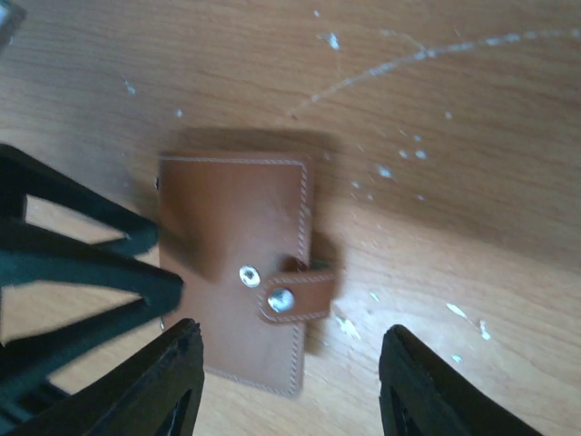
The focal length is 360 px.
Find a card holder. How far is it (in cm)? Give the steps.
Position in the image: (236, 245)
Endpoints: (244, 154), (250, 384)
Span in pixels = √((250 - 244)² + (384 - 154)²) = 230 px
Physical span ≈ 10.5 cm
Depth = focal length × physical span / span in pixels = 360 × 10.5 / 230 = 16.4 cm
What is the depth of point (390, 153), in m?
0.143
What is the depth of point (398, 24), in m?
0.134
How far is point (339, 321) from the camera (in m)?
0.163
